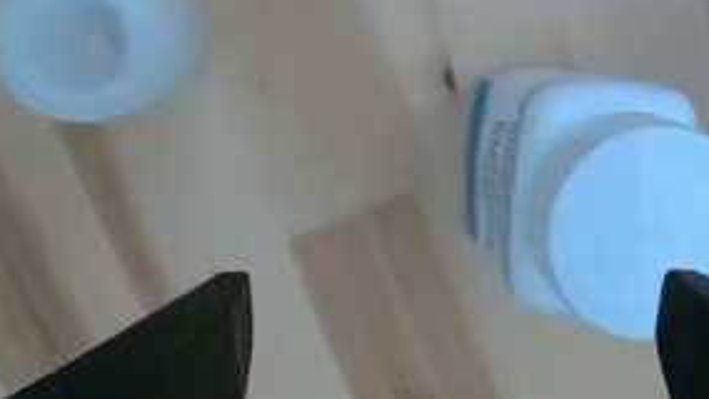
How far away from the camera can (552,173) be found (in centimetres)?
14.4

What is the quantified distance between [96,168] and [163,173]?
17 mm

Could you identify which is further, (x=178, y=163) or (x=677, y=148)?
(x=178, y=163)

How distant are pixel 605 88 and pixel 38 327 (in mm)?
160

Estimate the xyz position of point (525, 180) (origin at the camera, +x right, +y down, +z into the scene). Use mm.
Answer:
(33, -4, 155)

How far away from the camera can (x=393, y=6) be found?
0.689 ft

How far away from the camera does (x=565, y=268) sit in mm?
140

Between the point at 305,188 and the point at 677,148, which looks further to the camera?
the point at 305,188

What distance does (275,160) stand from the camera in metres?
0.217

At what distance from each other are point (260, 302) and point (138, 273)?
0.034 metres

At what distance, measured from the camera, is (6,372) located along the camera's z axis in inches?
8.83

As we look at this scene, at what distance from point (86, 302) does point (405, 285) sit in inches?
3.42

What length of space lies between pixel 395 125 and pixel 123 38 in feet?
0.282

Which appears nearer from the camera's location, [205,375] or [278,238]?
[205,375]

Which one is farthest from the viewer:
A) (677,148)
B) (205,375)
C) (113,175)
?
(113,175)

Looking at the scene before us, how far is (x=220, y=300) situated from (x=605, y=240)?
2.88 inches

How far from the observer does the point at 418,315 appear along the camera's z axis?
0.228 metres

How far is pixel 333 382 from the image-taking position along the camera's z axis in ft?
0.758

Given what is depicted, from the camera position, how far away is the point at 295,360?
22.9 centimetres

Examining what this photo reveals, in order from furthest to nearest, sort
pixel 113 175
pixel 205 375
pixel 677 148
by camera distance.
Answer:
pixel 113 175, pixel 677 148, pixel 205 375

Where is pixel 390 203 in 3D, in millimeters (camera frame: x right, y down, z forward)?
(10, 1, 221)

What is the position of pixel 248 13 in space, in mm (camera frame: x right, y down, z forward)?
(-27, -48, 208)

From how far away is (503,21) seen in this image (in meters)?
0.212
